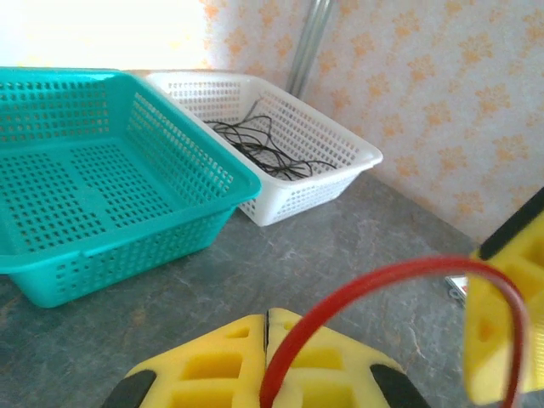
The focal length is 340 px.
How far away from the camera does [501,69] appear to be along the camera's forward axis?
0.57m

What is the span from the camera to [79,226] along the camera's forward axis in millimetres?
390

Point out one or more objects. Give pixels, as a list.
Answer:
- red cable (382, 285)

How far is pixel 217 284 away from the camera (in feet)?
1.25

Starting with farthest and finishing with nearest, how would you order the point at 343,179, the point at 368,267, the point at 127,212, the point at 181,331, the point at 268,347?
the point at 343,179, the point at 368,267, the point at 127,212, the point at 181,331, the point at 268,347

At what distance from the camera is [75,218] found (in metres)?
0.40

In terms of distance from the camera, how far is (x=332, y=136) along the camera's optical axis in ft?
1.98

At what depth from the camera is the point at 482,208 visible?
2.114 ft

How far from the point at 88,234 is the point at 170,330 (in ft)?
0.51

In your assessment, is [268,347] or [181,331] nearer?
[268,347]

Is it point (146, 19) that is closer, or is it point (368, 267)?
point (368, 267)

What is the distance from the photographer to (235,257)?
1.377 ft

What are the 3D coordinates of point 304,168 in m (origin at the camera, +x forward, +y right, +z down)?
(0.631, 0.069, -0.068)

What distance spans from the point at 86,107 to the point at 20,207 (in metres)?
0.19

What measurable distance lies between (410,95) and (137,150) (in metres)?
0.54

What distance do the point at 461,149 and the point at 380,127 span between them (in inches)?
6.77

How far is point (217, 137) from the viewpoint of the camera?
436mm

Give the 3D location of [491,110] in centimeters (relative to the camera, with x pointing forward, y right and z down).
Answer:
(59.3, 40.1, -17.0)
